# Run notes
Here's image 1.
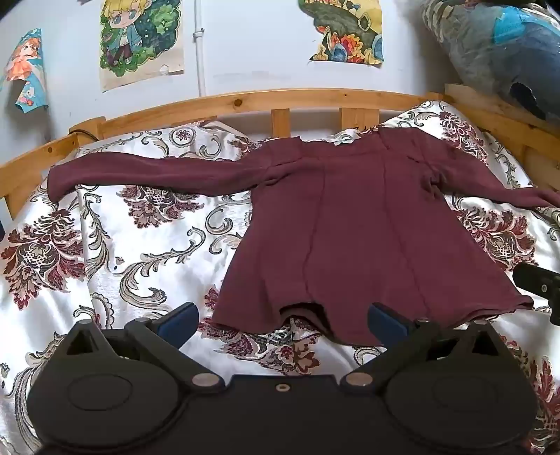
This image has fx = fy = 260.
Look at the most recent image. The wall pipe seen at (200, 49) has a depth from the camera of 54.4 cm.
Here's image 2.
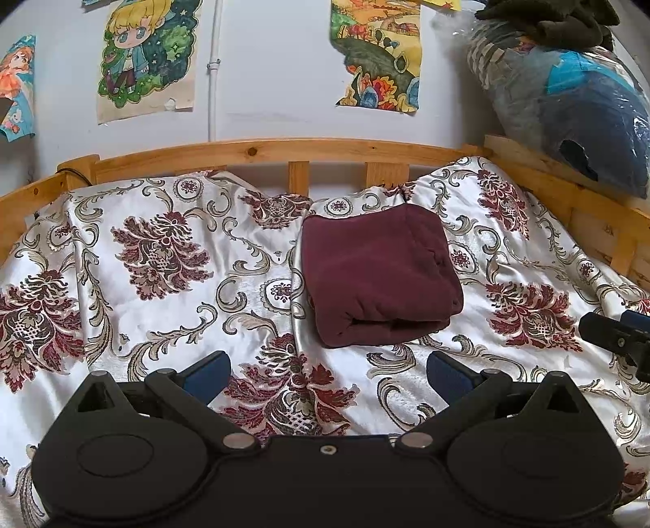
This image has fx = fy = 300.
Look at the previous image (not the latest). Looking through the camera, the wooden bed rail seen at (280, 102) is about 60.4 cm away.
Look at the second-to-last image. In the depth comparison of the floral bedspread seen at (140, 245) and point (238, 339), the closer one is point (238, 339).
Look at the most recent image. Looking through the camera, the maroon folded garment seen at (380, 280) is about 37.4 cm away.
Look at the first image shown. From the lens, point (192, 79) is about 58.6 cm away.
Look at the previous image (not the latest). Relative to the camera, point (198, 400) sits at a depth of 5.2 cm.
